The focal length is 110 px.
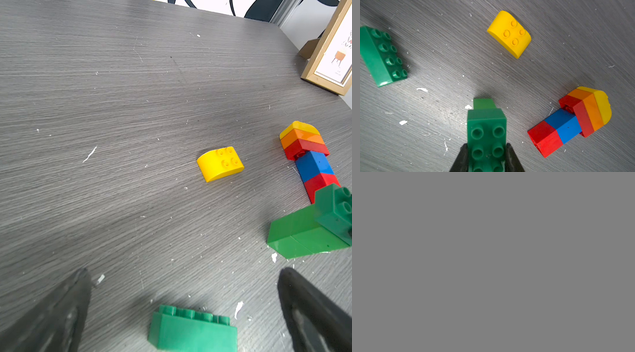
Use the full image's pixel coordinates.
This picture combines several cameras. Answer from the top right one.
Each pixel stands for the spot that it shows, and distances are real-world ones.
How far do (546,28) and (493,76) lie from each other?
109mm

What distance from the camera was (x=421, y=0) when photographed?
0.14 meters

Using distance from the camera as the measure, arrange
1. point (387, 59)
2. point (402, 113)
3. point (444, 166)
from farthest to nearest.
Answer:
point (444, 166) → point (402, 113) → point (387, 59)

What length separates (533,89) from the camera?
0.20 m

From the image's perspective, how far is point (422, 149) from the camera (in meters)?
0.18

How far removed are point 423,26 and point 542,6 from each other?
17.7cm

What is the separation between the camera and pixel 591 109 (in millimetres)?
186

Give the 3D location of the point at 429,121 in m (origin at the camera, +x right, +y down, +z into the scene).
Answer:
(-0.110, 0.054, 0.172)

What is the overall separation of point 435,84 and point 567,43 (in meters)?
0.22

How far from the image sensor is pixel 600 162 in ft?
0.86

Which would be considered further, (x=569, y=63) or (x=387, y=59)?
(x=569, y=63)

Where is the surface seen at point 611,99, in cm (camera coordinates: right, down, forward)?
(21.9, 2.3, 23.5)

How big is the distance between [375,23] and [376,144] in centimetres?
16.9

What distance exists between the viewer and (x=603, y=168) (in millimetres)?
268

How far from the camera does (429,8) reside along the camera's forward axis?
0.14m

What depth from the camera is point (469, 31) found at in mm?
160

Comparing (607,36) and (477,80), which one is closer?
(477,80)
